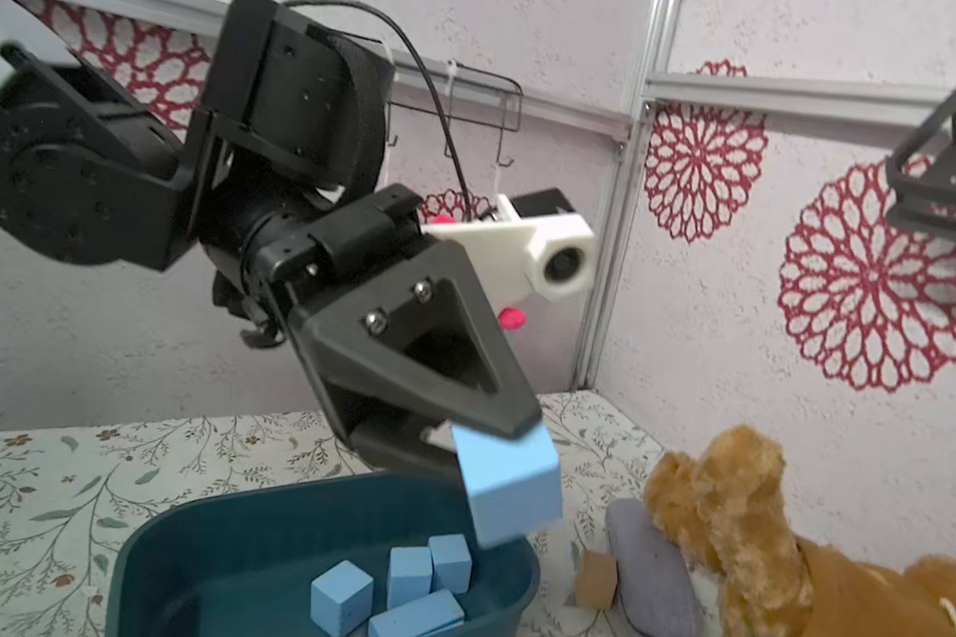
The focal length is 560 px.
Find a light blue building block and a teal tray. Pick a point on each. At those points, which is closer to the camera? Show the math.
Light blue building block: at (511, 471), depth ≈ 18.1 cm
Teal tray: at (217, 568), depth ≈ 39.9 cm
Compare the depths: 18.1 < 39.9
Closer: light blue building block
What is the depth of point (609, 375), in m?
0.88
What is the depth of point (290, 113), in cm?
22.7
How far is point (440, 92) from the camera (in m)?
0.63
